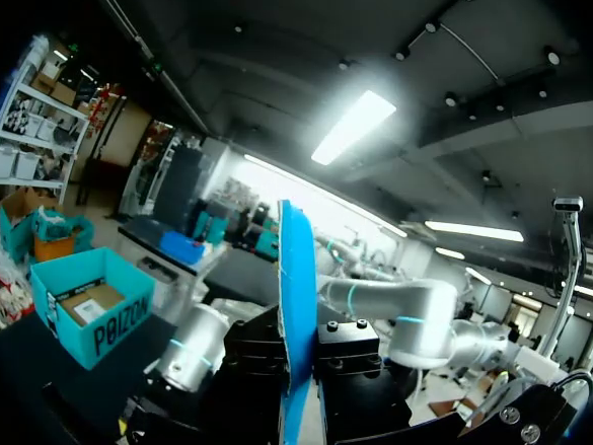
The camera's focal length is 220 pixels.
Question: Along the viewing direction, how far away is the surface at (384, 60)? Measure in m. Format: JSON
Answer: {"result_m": 1.62}

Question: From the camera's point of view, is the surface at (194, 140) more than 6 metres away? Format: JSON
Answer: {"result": false}

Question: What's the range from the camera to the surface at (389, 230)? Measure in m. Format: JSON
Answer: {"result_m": 5.36}

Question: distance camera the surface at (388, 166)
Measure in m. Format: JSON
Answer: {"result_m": 3.17}

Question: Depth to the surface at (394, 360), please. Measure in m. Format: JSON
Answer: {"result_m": 0.31}

